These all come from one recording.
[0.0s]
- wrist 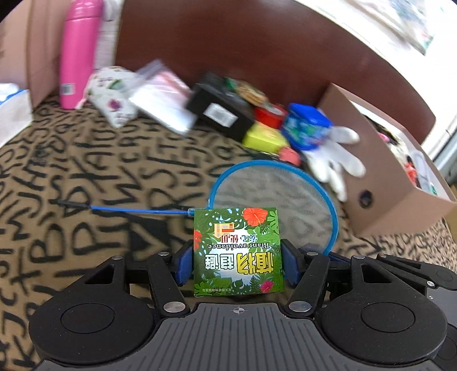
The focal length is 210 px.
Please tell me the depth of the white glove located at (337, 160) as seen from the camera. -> 0.310 m
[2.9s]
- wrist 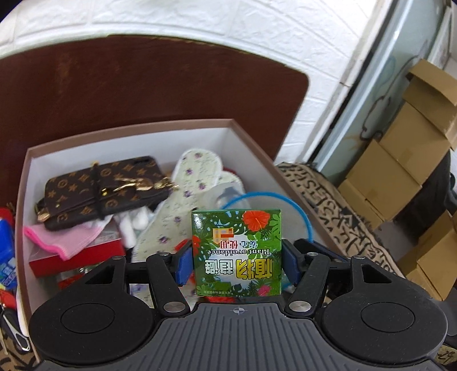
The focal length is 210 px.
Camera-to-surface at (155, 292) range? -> 0.068 m
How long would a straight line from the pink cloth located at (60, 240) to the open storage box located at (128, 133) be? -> 0.153 m
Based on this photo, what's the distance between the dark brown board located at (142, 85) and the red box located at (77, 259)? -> 0.199 m
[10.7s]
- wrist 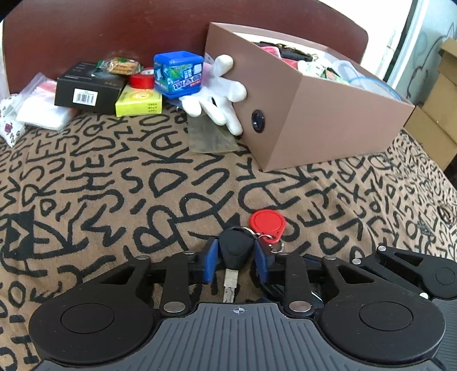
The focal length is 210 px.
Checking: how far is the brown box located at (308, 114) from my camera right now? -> 0.183 m
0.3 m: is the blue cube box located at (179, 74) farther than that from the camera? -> Nope
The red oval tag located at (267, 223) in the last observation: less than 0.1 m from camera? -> Nope
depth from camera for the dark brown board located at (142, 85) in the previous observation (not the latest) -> 0.211 m
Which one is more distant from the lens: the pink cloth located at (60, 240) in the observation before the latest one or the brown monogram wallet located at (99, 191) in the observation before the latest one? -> The brown monogram wallet
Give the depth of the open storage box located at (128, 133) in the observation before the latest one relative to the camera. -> 0.233 m
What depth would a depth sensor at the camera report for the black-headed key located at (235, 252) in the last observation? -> 0.142 m
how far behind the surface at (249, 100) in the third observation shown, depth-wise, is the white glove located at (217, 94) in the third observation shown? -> 0.037 m
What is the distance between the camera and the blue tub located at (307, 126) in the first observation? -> 0.282 m
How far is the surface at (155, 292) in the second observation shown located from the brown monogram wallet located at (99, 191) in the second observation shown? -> 0.157 m
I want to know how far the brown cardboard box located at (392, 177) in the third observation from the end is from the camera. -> 0.220 m
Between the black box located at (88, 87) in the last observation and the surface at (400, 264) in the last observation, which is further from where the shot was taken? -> The black box located at (88, 87) in the last observation
